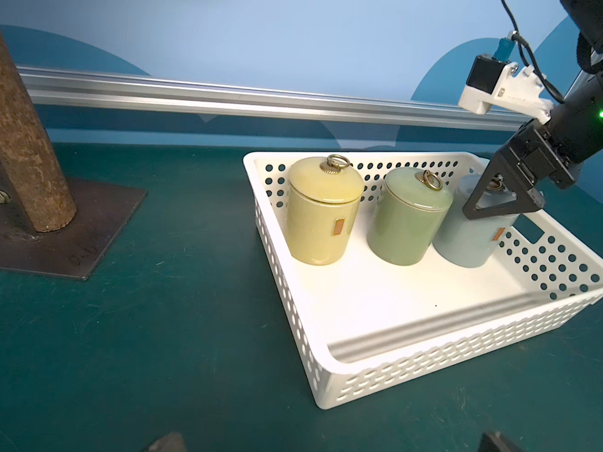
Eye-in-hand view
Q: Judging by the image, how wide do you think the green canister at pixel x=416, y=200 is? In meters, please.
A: Something like 0.073 m.
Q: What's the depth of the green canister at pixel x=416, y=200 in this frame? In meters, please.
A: About 0.315 m from the camera.
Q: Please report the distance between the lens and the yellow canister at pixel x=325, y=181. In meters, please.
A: It's about 0.295 m away.
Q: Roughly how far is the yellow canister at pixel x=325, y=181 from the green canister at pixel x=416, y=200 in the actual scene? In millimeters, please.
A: About 96 mm.
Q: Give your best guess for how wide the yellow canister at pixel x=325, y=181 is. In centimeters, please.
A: I'd put it at 7.1 cm.
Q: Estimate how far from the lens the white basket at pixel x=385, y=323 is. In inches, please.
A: Maybe 12.1 in.
